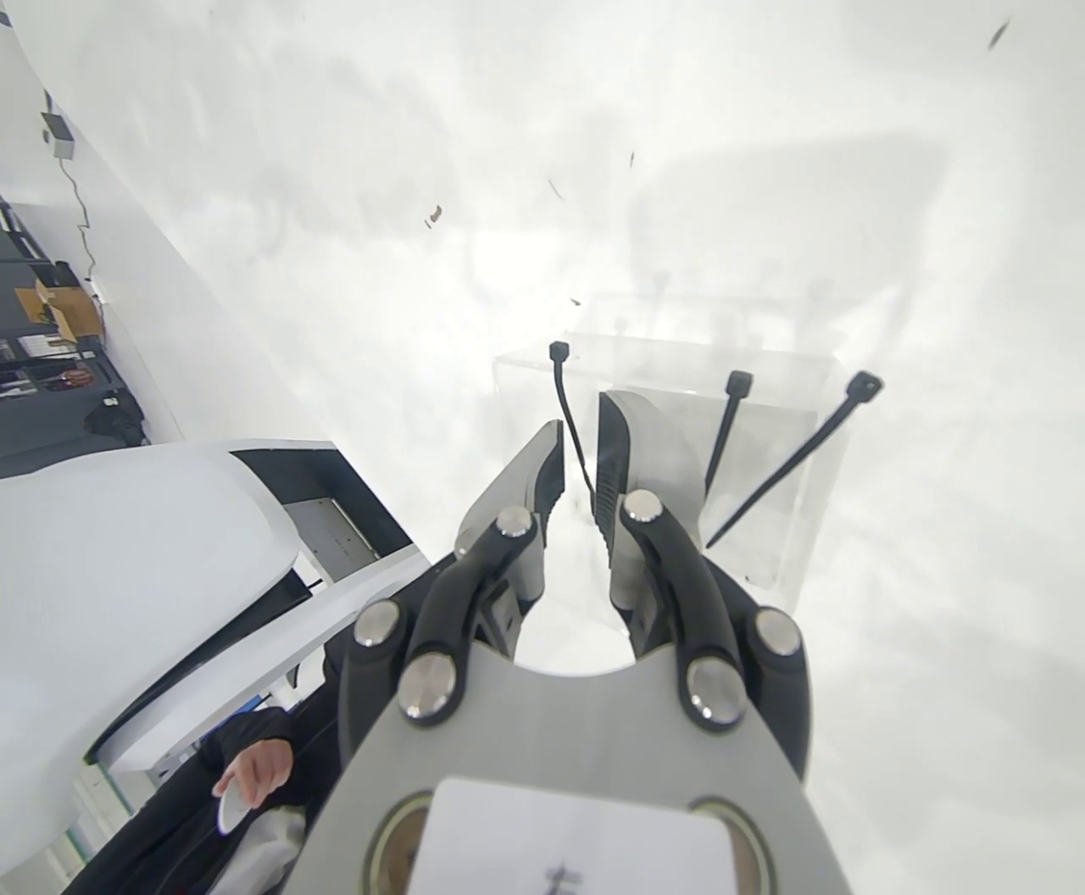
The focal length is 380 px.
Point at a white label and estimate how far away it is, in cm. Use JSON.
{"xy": [492, 837], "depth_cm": 4.5}
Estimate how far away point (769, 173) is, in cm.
9.7
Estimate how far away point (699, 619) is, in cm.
6.7
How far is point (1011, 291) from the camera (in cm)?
8.3
